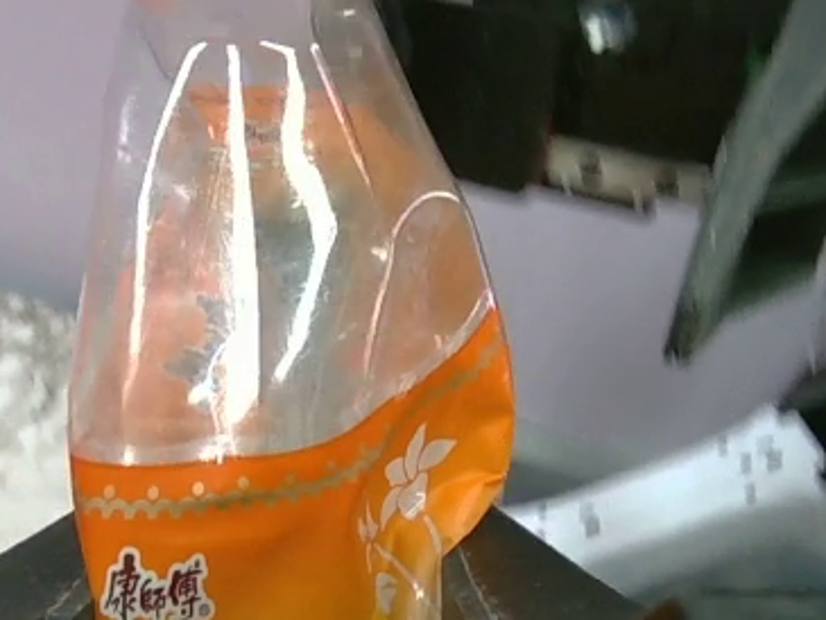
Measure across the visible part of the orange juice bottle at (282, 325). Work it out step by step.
True size: about 4.8 cm
Edge pixels: (80, 325), (498, 325)
Size in pixels = 498 - 80 = 418 px
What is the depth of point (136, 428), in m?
0.082
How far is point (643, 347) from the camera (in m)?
0.754
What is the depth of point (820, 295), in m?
0.690
